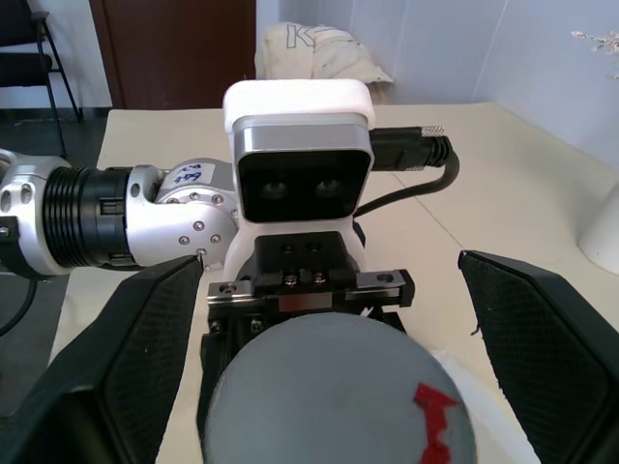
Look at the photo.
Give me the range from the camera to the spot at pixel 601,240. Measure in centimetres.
Around 41 cm.
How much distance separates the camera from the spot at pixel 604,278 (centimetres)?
Around 40 cm.
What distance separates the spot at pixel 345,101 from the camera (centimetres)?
Around 12 cm.
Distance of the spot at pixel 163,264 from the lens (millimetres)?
Around 91 mm.
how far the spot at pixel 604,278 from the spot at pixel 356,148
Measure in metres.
Around 0.42 m.
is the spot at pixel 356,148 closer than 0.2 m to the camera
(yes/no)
Yes.
